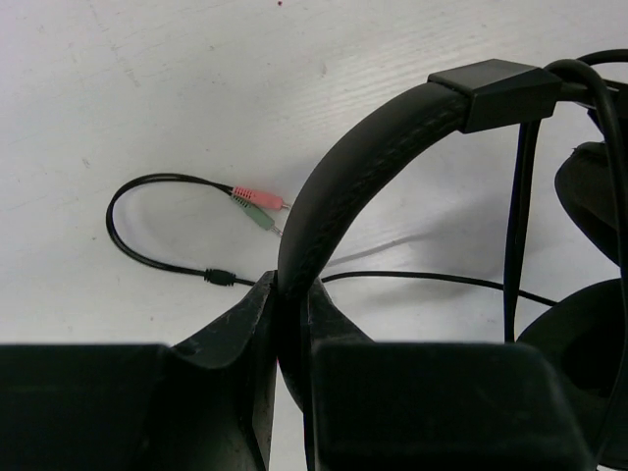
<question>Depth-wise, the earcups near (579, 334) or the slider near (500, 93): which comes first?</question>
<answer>Closer: the slider</answer>
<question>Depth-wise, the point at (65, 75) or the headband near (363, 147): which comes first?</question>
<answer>Closer: the headband near (363, 147)</answer>
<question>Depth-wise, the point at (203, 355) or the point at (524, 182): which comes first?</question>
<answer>Closer: the point at (203, 355)</answer>
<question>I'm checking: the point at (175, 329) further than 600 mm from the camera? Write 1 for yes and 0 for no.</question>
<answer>0</answer>
